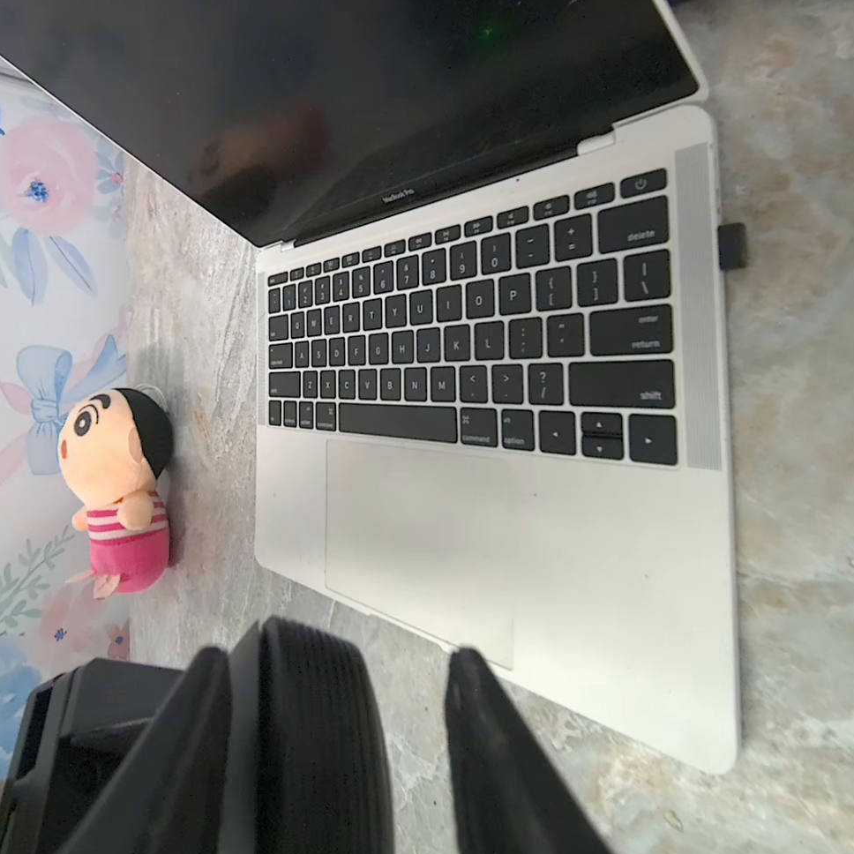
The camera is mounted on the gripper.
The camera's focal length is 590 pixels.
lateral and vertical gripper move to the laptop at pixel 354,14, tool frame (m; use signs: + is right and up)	0.002, 0.092
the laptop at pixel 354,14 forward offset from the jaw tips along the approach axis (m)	0.194
